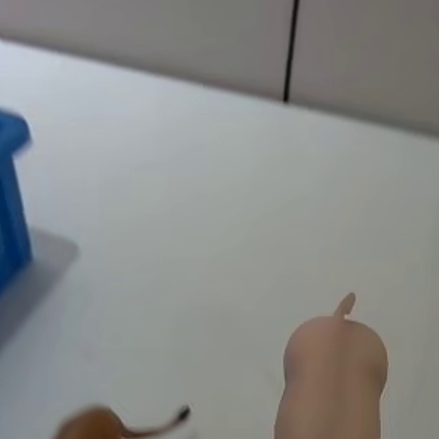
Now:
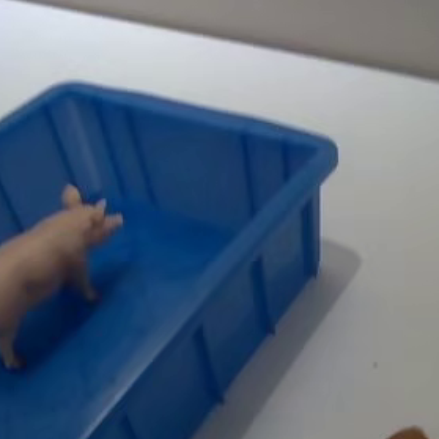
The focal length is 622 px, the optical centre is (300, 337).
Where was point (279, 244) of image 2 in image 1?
out of view
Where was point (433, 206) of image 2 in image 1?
[160, 194]
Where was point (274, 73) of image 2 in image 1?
out of view
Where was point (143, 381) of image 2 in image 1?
out of view
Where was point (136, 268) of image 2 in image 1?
out of view
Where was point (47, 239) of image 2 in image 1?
out of view
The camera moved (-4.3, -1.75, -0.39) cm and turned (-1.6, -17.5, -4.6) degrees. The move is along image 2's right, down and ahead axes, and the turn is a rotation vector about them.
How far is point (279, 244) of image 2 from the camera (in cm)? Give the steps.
In image 1: out of view, so can't triangulate
Depth ≈ 28.5 cm
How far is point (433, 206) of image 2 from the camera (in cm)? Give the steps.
In image 1: (160, 194)
Lens distortion: small
With the camera's turn undone = (160, 194) rotated by (1.6, 17.5, 4.6) degrees = (364, 175)
Disparity in x = 364 - 433 = -69 px
Pixels from centre = 364 - 300 = 64 px
Depth = (focal length × move right - pixels from centre × move ahead) / disparity = (622 × (-4.3) - 64 × (-0.39)) / (-69) = (-2674.6 - (-24.96)) / (-69) = -2649.64 / (-69) = 38.4 cm
